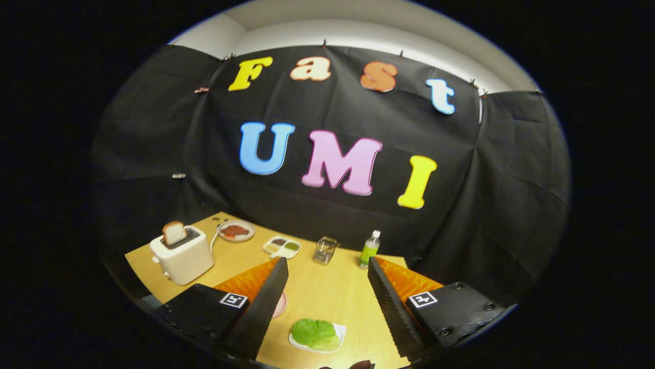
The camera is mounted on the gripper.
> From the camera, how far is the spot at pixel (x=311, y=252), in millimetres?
728 millimetres
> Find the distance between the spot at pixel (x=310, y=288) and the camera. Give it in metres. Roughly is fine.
0.49 metres
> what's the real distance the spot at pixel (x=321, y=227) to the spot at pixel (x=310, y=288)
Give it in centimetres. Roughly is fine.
42 centimetres
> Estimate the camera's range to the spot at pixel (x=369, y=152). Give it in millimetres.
757 millimetres
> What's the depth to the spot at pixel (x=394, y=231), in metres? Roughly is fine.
0.83 metres
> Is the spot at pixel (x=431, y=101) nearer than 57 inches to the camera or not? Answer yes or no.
yes
